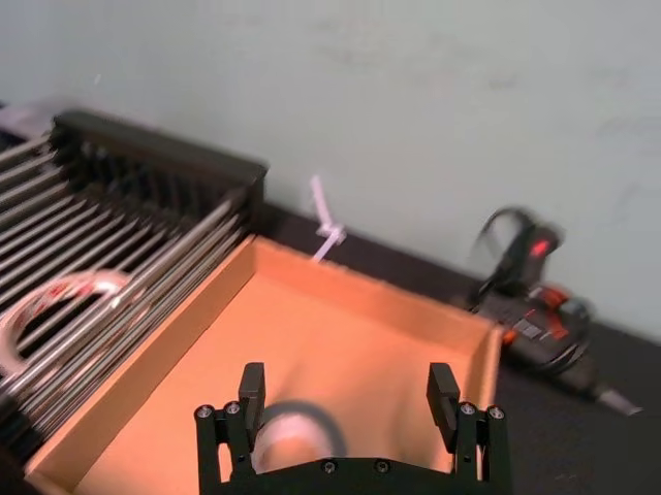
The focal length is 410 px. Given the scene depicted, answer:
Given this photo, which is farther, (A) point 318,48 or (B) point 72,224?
(B) point 72,224

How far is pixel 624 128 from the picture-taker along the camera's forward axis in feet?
0.888

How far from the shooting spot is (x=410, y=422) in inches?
10.20

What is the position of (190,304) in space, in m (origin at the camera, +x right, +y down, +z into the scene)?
(-0.094, 0.034, 0.268)

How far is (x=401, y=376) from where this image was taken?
285 millimetres

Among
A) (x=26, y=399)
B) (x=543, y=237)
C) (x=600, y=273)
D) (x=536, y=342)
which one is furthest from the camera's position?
(x=600, y=273)

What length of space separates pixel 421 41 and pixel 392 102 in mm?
50

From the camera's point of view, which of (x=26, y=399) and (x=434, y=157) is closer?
(x=26, y=399)

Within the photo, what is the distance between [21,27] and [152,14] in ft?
0.732

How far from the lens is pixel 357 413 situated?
26.1 cm

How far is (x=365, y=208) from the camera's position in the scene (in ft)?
1.308

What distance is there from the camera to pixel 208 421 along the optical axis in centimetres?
14.9

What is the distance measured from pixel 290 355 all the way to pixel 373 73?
0.226m

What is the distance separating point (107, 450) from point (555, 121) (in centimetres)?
35.7

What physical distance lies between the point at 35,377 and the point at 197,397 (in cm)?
9.7

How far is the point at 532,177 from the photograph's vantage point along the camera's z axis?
1.032ft

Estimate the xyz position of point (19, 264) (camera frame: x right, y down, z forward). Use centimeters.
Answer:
(-25.6, 0.9, 32.8)

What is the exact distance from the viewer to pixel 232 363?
281mm

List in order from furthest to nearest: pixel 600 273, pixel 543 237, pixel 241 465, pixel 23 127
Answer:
pixel 23 127 > pixel 600 273 > pixel 543 237 > pixel 241 465

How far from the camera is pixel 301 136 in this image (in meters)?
0.385

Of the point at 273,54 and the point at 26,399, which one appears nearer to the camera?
the point at 26,399

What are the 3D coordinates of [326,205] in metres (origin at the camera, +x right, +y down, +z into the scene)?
(-0.006, -0.049, 0.417)

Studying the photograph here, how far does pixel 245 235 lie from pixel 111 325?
0.130m
